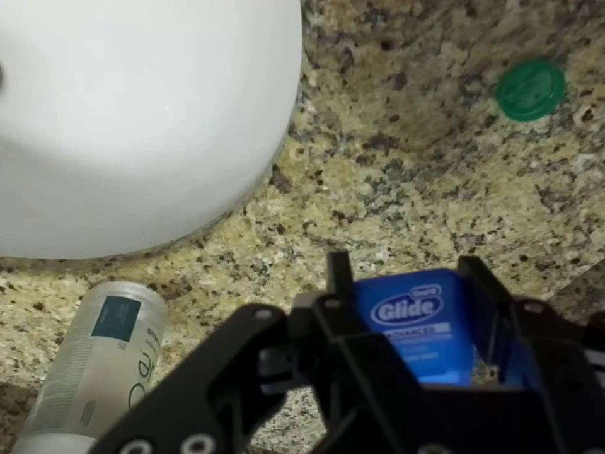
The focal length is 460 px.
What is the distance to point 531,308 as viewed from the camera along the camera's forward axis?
12.2 cm

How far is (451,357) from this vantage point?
141mm

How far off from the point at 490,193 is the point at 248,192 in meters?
0.144

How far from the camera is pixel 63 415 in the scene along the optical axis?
0.248 metres

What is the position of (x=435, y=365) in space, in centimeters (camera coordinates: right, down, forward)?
(4.1, 4.3, 14.0)

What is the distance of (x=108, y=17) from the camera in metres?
0.219

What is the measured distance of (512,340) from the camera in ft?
0.381

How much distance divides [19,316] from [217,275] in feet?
0.498

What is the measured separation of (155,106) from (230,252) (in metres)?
0.104

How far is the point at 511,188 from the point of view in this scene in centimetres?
26.5

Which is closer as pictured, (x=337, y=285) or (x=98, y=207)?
(x=337, y=285)

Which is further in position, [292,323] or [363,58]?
[363,58]

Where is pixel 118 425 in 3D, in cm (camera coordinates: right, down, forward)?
(-3.3, 3.5, 8.4)

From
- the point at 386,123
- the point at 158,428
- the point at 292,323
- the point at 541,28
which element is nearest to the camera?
the point at 158,428

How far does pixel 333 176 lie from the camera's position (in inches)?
10.61

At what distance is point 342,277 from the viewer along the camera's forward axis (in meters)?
0.144

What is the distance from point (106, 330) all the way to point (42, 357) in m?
0.129

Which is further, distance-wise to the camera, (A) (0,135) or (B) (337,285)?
(A) (0,135)

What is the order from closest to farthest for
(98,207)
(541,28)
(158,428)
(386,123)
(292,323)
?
(158,428) < (292,323) < (541,28) < (386,123) < (98,207)

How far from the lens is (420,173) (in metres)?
0.263

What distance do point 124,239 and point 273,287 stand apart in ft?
0.340

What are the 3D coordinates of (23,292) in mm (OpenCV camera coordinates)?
(-193, 46, 332)

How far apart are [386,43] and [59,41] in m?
0.155
